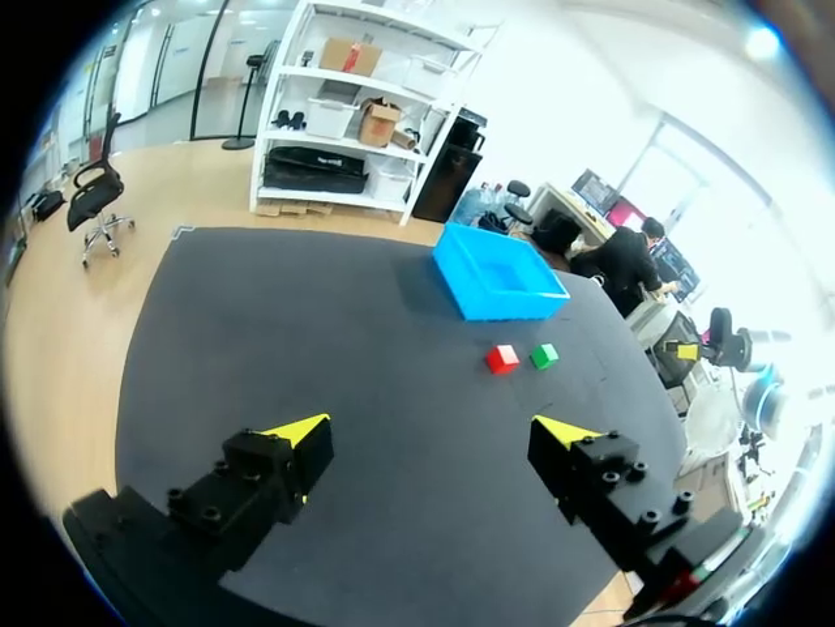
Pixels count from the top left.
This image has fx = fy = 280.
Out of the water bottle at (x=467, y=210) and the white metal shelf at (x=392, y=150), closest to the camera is the white metal shelf.
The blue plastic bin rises 3 inches from the tabletop.
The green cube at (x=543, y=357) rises 1 inch from the tabletop.
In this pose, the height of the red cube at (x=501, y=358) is 1 inch.
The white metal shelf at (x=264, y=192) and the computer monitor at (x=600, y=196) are 123 inches apart.
